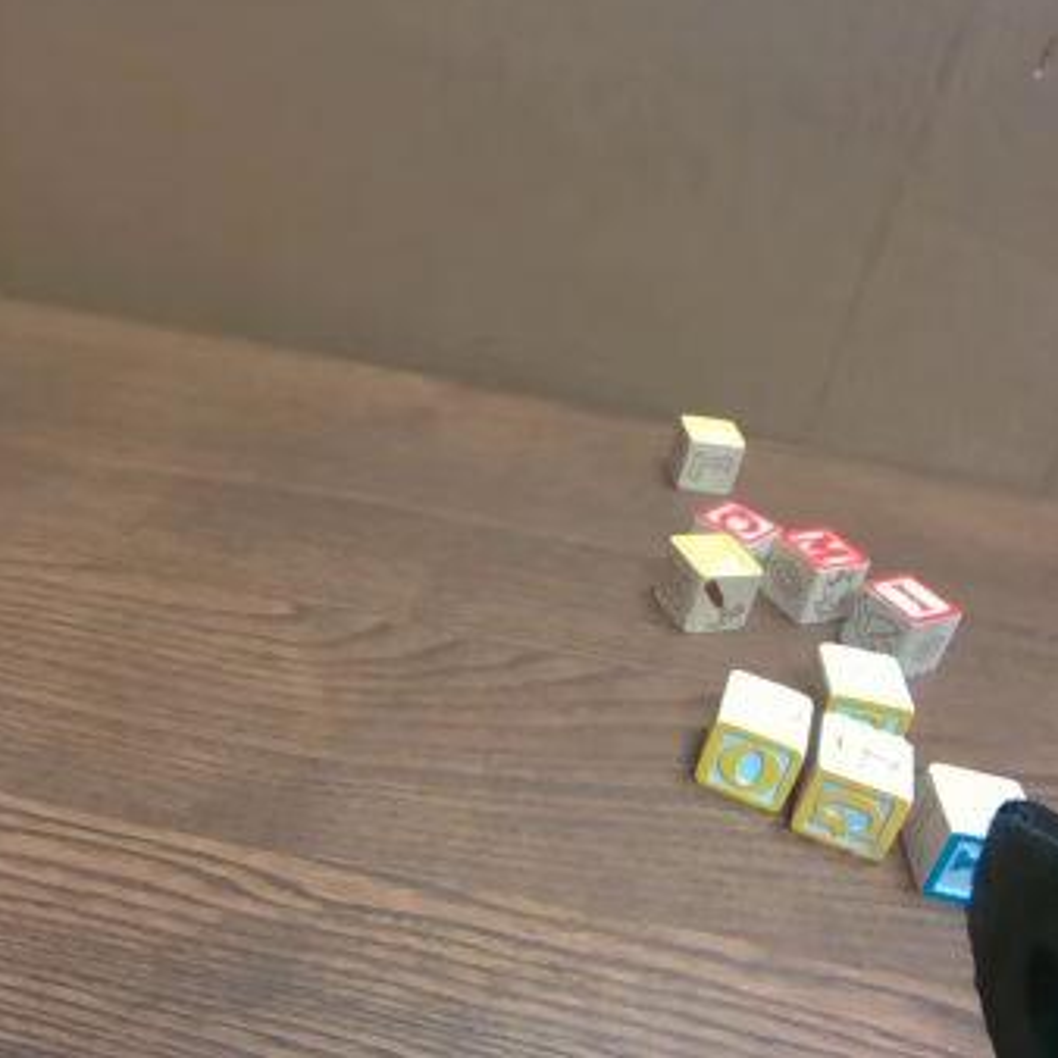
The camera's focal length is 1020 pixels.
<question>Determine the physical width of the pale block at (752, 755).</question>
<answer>about 2.9 cm</answer>
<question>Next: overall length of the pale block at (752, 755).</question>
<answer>about 4.1 cm</answer>
